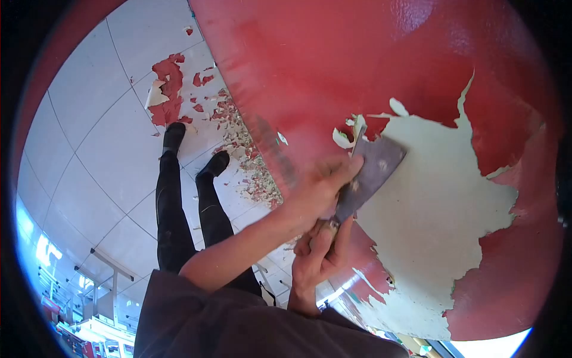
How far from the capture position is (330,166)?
22.9cm

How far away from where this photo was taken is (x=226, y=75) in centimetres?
81.9

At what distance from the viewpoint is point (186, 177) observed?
1025mm

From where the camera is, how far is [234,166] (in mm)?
1179

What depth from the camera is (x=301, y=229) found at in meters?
0.225

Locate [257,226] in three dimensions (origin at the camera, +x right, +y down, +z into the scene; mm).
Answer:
(-44, 59, 222)

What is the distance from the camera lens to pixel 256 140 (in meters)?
1.104

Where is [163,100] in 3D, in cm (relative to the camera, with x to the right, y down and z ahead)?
(-67.6, -41.6, 71.6)

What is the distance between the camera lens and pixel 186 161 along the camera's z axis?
0.975 meters

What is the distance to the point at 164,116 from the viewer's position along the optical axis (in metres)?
0.766

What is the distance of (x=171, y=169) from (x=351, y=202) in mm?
908

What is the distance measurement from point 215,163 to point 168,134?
35.0 centimetres

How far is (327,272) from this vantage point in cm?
22.4

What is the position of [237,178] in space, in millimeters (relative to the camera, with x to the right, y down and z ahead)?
(-380, -5, 1231)
